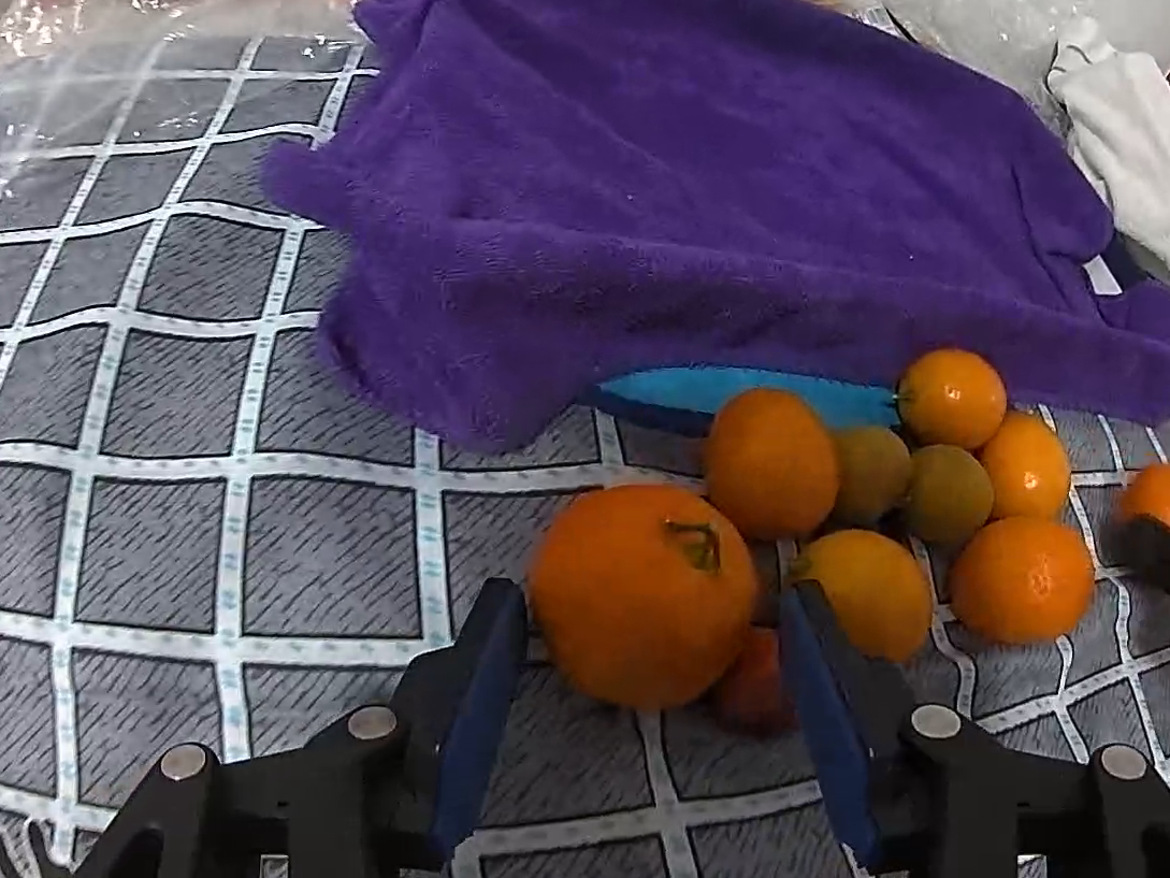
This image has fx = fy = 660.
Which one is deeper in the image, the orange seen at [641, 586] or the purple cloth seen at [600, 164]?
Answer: the purple cloth
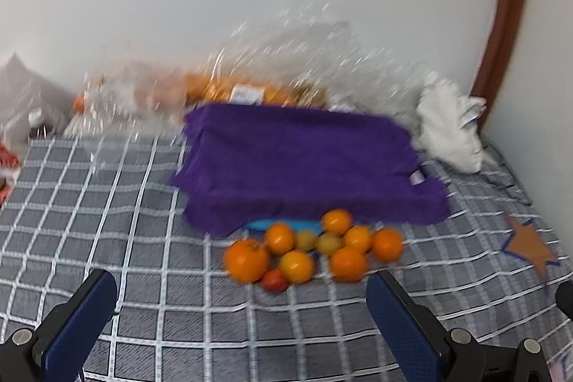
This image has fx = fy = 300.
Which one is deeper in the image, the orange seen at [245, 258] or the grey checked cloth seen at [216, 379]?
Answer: the orange
